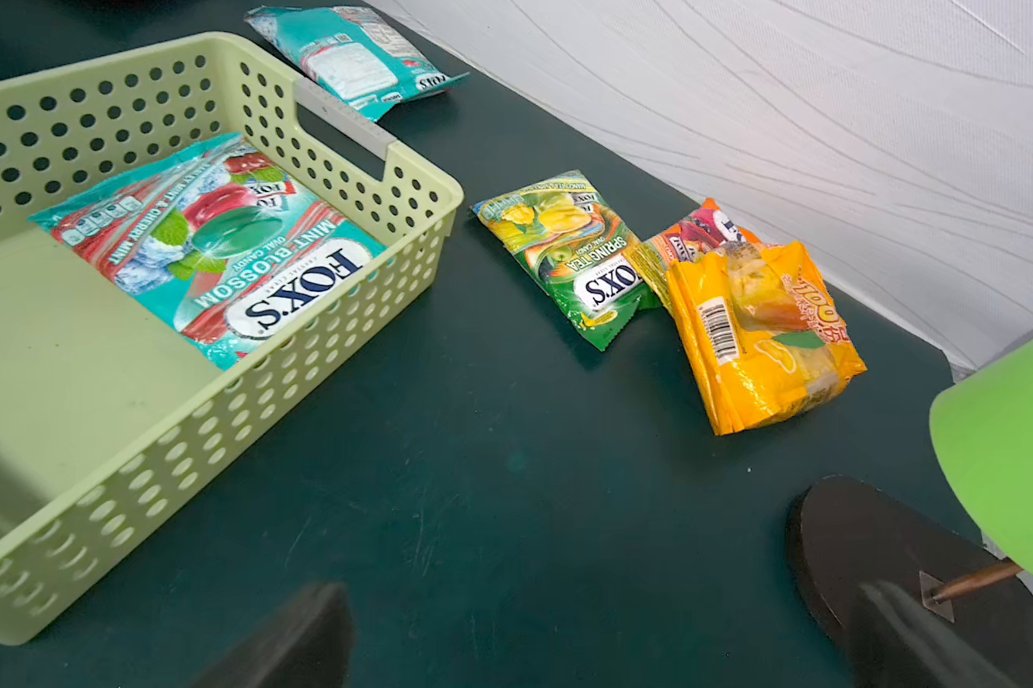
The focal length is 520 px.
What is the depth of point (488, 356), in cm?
39.5
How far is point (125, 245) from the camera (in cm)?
30.9
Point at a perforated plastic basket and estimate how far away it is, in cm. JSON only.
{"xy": [32, 421], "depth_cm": 25.9}
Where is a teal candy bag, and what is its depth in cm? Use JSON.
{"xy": [343, 46], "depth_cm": 50.7}
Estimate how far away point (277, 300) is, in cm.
32.2
